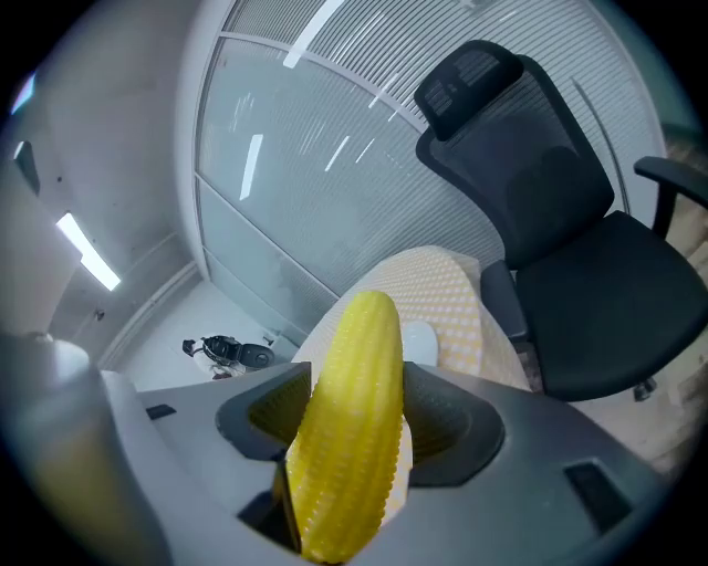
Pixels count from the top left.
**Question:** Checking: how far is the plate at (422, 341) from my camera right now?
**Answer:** I'd say 25.1 centimetres.

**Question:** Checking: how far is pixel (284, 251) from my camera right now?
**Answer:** I'd say 117.7 centimetres.

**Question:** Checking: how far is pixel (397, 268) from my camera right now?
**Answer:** I'd say 58.9 centimetres.

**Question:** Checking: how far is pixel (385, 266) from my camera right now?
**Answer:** I'd say 70.2 centimetres.

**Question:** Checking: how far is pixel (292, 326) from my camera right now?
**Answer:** I'd say 210.3 centimetres.

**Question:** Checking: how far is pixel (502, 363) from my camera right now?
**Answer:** I'd say 18.2 centimetres.

